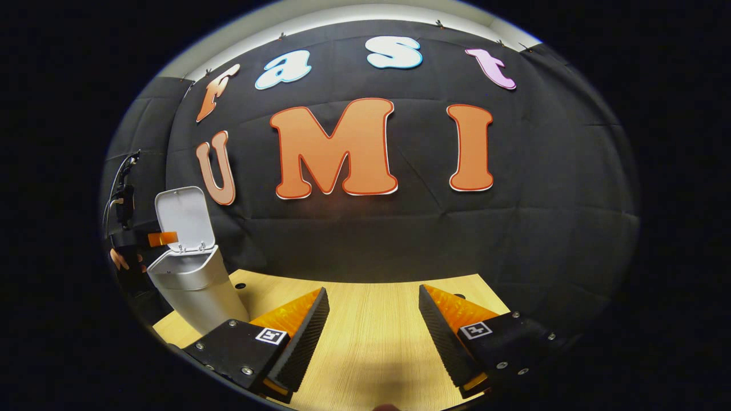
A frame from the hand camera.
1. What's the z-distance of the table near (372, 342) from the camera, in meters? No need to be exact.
0.35 m
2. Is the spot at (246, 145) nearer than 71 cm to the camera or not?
yes
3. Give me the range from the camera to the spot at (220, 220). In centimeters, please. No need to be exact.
57 cm
